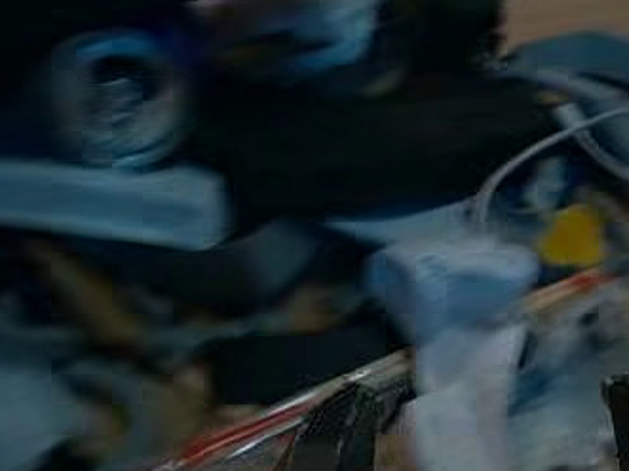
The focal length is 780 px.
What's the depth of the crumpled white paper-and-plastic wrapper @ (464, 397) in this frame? The camera is 0.253 m from the crumpled white paper-and-plastic wrapper @ (464, 397).
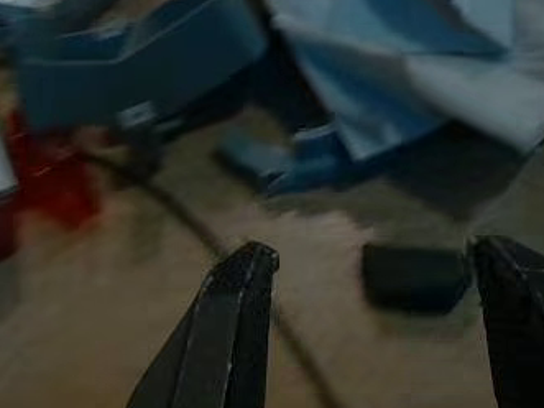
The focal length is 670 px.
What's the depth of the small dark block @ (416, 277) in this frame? The camera is 0.195 m from the small dark block @ (416, 277).
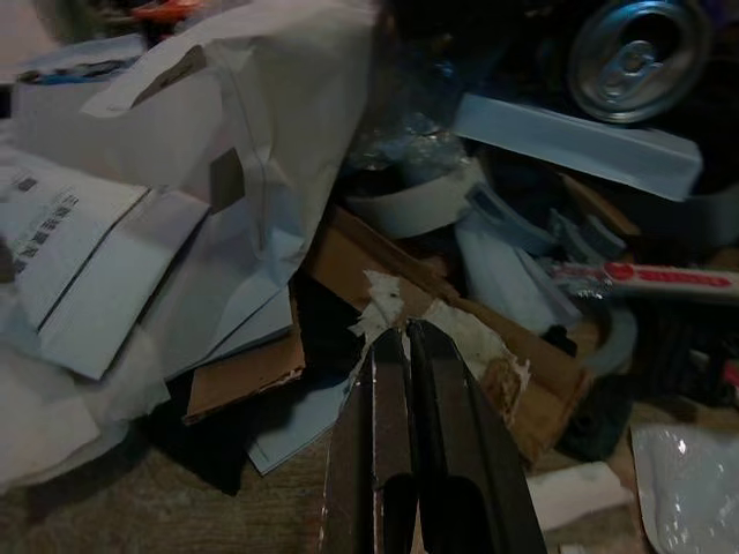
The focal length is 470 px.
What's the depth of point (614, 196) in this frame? The camera is 0.214 m from point (614, 196).
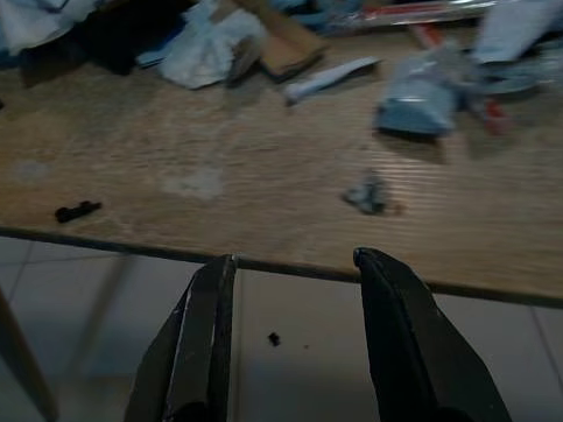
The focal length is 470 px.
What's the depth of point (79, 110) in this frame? The camera is 0.314 m from point (79, 110).
